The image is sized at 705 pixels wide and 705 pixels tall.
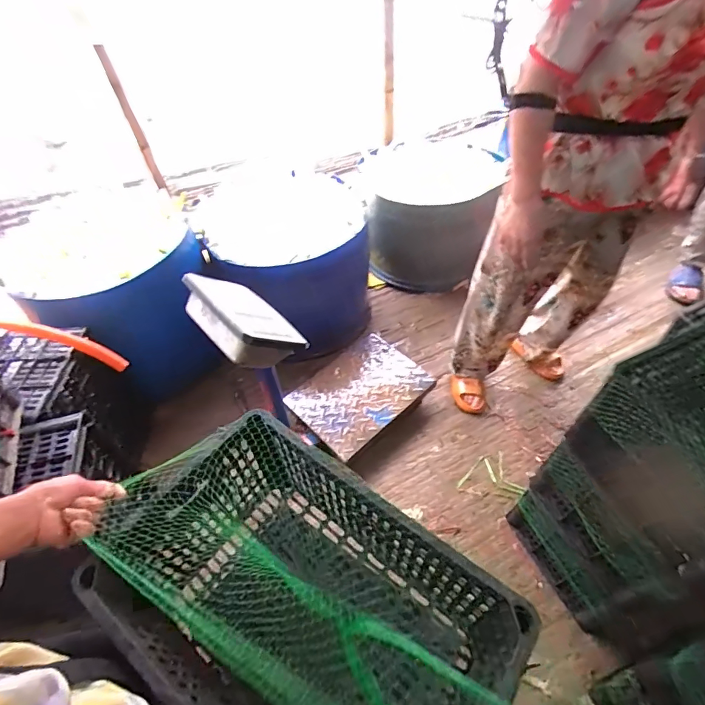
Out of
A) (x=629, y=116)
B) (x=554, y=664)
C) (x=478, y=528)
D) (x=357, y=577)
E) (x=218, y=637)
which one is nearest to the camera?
(x=218, y=637)

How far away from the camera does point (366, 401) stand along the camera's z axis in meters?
1.285

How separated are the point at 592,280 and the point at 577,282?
0.034 m

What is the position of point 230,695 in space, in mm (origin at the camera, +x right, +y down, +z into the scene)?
(-160, 450, 559)

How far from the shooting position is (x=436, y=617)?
634 millimetres

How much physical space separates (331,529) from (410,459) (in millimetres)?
600

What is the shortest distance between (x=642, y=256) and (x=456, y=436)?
1.252 m

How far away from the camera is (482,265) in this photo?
1084 mm

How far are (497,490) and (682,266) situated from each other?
48.31 inches

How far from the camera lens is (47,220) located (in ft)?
4.585

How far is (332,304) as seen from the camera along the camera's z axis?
59.48 inches

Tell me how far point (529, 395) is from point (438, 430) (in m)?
0.337

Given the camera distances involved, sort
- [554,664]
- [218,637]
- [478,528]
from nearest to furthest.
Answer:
1. [218,637]
2. [554,664]
3. [478,528]

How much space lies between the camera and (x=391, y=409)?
1.277 m

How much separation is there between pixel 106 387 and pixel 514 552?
1168 mm

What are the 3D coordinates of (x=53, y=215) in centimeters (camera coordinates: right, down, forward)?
(-97.3, -44.6, 139.0)

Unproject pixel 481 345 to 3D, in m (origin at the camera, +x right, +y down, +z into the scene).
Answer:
(0.382, -0.020, 1.254)

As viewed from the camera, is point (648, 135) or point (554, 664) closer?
point (648, 135)

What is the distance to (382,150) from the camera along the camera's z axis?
179.0 centimetres

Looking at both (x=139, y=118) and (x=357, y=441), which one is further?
(x=139, y=118)

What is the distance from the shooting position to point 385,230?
5.449ft

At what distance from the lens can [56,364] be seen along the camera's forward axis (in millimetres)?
1027

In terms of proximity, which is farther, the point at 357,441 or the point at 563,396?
the point at 563,396
